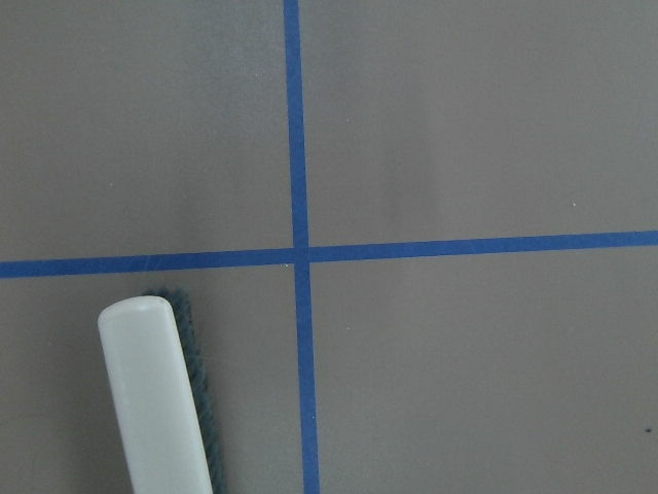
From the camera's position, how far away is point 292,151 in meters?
0.301

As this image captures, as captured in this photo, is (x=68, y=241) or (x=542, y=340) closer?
(x=68, y=241)

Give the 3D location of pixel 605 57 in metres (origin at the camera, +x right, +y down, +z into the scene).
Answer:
(0.186, -0.128, 0.321)

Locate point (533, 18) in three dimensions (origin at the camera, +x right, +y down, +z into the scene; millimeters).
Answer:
(135, -152, 317)

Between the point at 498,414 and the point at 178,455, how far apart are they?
0.198 metres

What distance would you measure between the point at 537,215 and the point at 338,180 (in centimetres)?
13.4

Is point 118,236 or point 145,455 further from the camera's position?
point 118,236

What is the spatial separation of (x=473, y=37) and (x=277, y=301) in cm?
21.4

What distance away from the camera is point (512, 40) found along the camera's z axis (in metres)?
0.315

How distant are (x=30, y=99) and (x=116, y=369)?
0.575 feet

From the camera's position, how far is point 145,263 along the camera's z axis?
29.2 centimetres

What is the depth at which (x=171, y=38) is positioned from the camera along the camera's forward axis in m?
0.296

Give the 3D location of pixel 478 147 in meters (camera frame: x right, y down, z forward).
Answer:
(0.097, -0.064, 0.312)

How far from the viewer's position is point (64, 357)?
0.287m

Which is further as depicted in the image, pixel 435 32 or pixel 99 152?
pixel 435 32

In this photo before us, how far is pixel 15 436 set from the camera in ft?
0.929

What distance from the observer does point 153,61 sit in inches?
11.59

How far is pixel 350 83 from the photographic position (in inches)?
12.01

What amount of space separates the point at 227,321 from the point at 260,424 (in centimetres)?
6.7

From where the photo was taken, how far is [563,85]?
318mm

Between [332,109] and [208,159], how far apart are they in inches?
3.33
